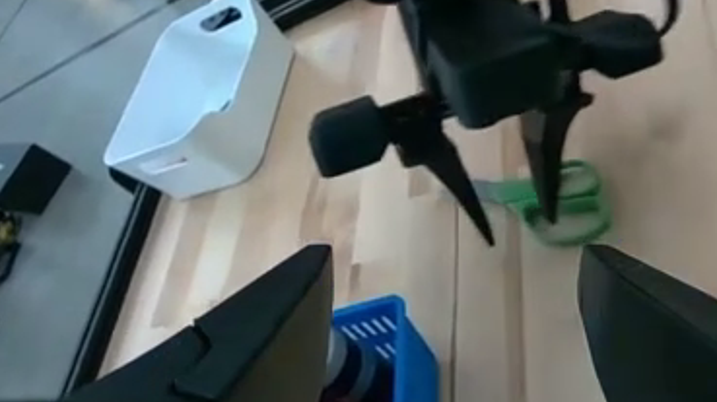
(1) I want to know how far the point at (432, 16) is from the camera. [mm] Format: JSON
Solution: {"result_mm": 288}
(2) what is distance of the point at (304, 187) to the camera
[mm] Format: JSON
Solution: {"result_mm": 545}
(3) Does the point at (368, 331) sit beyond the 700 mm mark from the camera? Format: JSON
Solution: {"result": false}
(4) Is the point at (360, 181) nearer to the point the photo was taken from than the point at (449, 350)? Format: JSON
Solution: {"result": false}
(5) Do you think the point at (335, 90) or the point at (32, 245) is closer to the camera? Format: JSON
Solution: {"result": "point at (335, 90)"}
